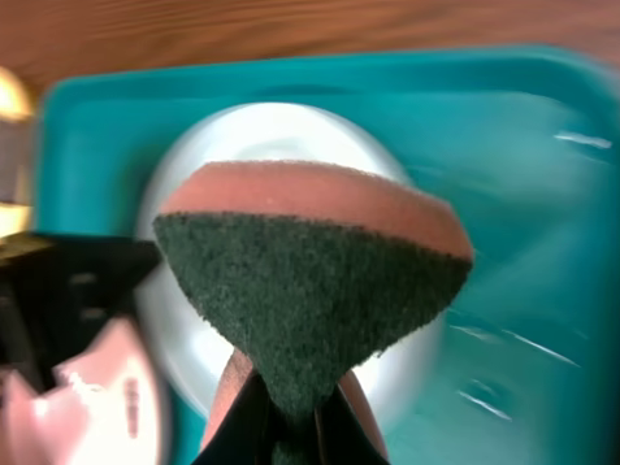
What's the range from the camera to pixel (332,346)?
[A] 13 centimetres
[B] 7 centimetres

[B] 7 centimetres

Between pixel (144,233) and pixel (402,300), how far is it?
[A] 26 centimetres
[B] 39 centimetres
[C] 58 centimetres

[A] 26 centimetres

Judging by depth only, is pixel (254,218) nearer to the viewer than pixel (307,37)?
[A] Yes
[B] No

[A] Yes

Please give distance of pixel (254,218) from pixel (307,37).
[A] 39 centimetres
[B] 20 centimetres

[B] 20 centimetres

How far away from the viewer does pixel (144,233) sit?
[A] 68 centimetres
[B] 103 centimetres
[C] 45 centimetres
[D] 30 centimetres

[D] 30 centimetres

